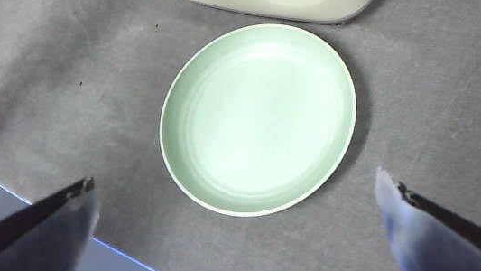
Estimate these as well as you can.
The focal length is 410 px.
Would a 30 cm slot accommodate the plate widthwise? Yes.
